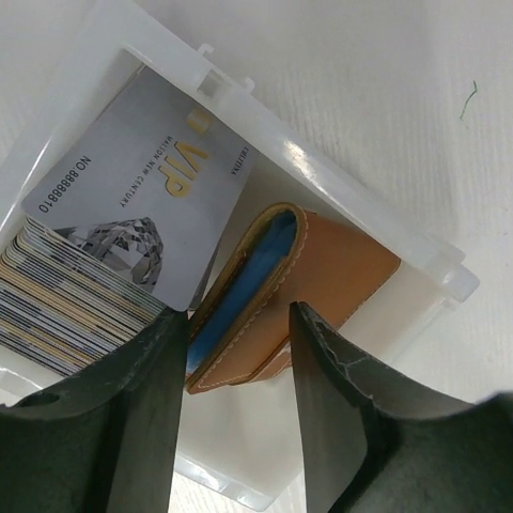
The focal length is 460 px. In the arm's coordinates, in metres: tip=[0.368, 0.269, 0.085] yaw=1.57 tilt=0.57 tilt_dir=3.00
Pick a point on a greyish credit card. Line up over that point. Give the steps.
Greyish credit card: pixel (92, 200)
Spot straight below the gripper: (237, 310)
Error right in the picture ≈ -0.042 m
Error up in the picture ≈ 0.036 m
Picture right, in the arm's axes = (cos(yaw), sin(yaw)) = (cos(1.57), sin(1.57)) = (0.001, 1.000)
Picture up, in the arm's axes = (-sin(yaw), cos(yaw)) = (-1.000, 0.001)
Move = error right × picture right + error up × picture up = -0.042 × (0.001, 1.000) + 0.036 × (-1.000, 0.001) = (-0.036, -0.042) m
New position = tip + move = (0.368, 0.269) + (-0.036, -0.042) = (0.332, 0.227) m
Length of the move = √((-0.036)² + (-0.042)²) = 0.055 m
Lined up already (within 0.02 m)? 0.055 ≥ 0.02, so no
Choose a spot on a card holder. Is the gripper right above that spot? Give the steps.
Card holder: pixel (277, 255)
Spot straight below the gripper: (237, 310)
Error right in the picture ≈ 0.013 m
Error up in the picture ≈ 0.017 m
Picture right, in the arm's axes = (cos(yaw), sin(yaw)) = (cos(1.57), sin(1.57)) = (0.001, 1.000)
Picture up, in the arm's axes = (-sin(yaw), cos(yaw)) = (-1.000, 0.001)
Move = error right × picture right + error up × picture up = 0.013 × (0.001, 1.000) + 0.017 × (-1.000, 0.001) = (-0.017, 0.013) m
New position = tip + move = (0.368, 0.269) + (-0.017, 0.013) = (0.351, 0.282) m
Length of the move = √((-0.017)² + 0.013²) = 0.021 m
Lined up (within 0.02 m)? 0.021 ≥ 0.02, so no
